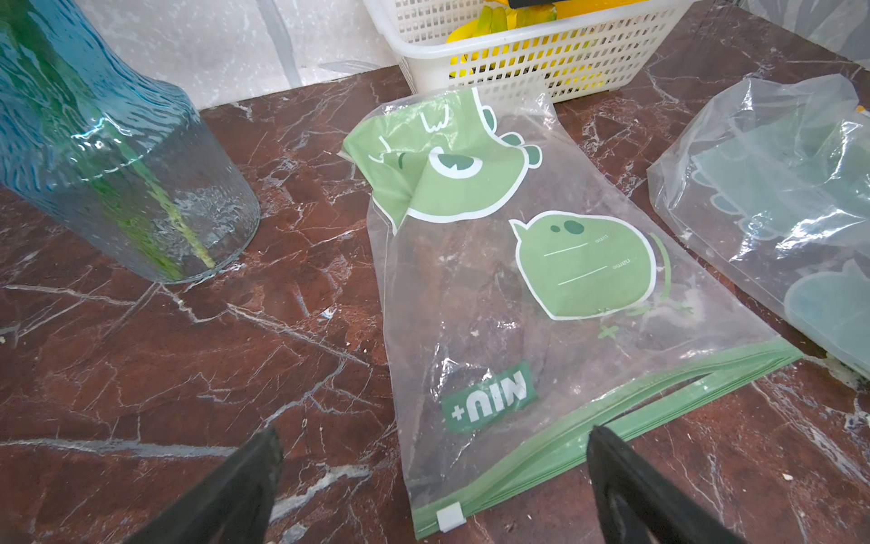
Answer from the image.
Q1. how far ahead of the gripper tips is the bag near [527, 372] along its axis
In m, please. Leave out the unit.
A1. 0.101

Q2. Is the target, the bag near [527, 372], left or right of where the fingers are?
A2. right

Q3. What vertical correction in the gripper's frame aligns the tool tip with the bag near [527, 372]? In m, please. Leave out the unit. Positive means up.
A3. -0.071

